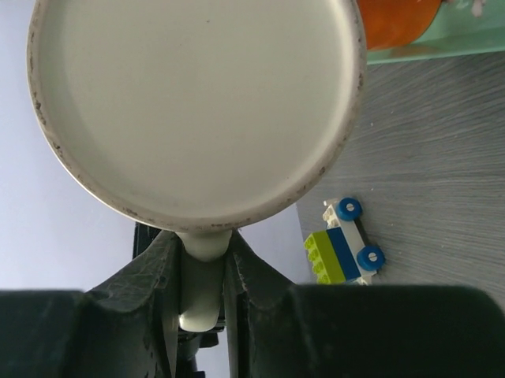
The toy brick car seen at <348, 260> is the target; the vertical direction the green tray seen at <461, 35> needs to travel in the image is down.
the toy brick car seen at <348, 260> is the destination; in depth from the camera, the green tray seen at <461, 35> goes farther
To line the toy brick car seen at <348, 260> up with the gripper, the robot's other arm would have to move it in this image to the left.
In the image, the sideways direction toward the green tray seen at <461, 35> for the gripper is right.
